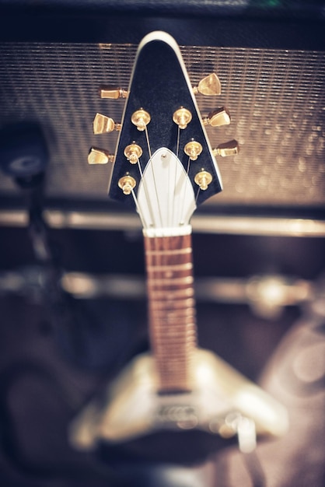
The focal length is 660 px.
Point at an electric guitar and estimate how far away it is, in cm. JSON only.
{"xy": [166, 212], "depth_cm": 77.0}
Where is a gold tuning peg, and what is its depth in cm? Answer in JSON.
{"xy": [208, 85], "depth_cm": 64.3}
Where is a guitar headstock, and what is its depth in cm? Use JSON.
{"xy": [164, 138], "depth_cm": 68.9}
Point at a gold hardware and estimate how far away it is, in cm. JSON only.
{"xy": [104, 124], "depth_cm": 66.7}
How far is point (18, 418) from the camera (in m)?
1.128
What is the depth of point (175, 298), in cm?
86.5
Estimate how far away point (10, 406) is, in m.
1.132
